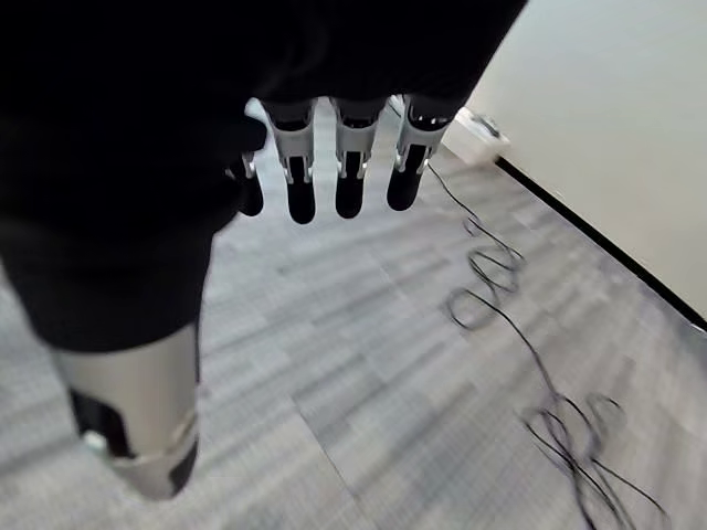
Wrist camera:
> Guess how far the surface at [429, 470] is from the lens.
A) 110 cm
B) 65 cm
B
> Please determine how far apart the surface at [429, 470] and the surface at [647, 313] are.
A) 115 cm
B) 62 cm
A
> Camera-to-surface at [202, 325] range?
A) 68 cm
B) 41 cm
A
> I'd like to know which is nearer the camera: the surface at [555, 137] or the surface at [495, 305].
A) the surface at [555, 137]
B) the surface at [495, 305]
B
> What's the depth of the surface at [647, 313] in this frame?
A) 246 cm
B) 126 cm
B
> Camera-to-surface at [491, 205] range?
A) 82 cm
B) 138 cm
B
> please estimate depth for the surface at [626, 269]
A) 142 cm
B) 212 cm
A
